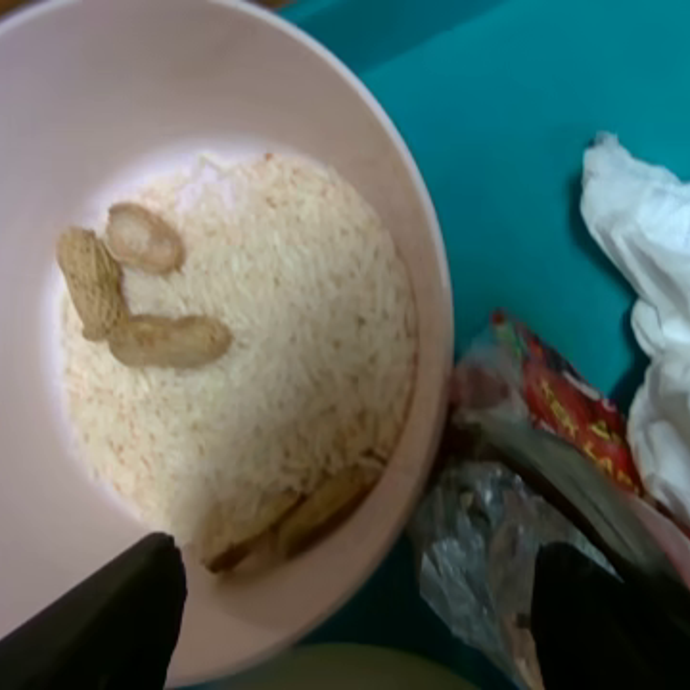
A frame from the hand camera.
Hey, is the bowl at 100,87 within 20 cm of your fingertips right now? yes
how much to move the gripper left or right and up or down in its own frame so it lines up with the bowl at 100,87 5.2 cm to the left / 6.4 cm up
